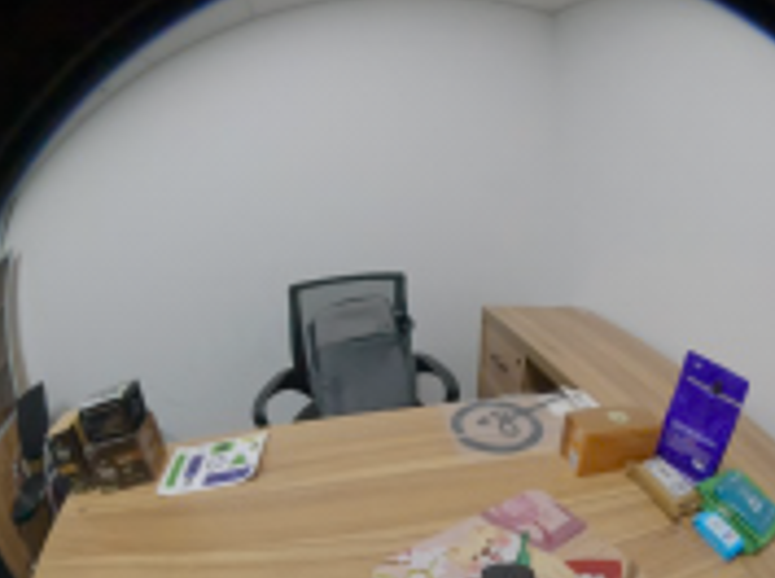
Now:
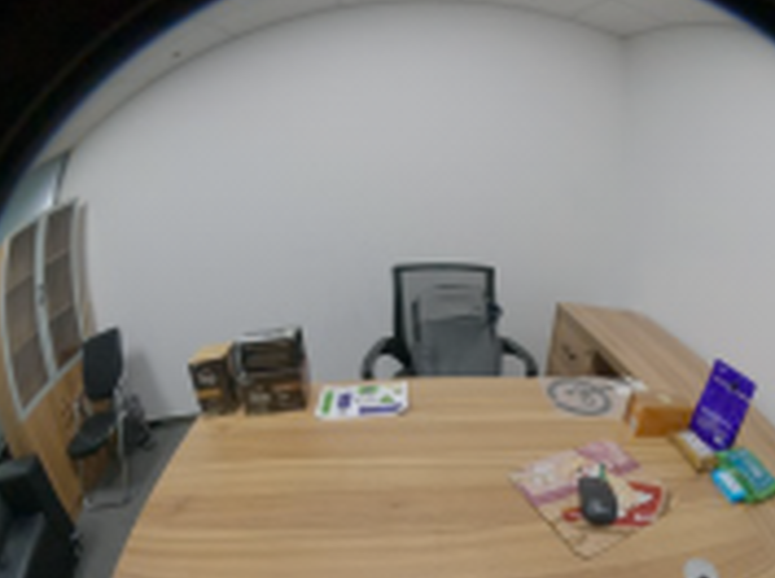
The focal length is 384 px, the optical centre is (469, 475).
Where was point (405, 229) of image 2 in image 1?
[309, 244]
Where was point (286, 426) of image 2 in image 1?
[131, 507]
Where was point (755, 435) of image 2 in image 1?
[746, 450]
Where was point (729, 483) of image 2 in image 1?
[719, 531]
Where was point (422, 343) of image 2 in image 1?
[321, 372]
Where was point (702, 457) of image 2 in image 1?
[679, 497]
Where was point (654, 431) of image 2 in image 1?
[606, 464]
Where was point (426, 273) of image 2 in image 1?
[327, 289]
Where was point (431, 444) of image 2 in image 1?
[274, 526]
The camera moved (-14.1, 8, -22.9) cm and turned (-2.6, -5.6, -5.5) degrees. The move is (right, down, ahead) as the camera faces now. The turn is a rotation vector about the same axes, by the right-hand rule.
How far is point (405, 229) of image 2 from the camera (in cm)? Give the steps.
Same point in image 1: (309, 244)
Lens distortion: too large to triangulate
Depth by eye ≈ 152.8 cm
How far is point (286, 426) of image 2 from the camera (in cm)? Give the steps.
Same point in image 1: (131, 507)
Lens distortion: too large to triangulate
Depth by eye ≈ 71.5 cm
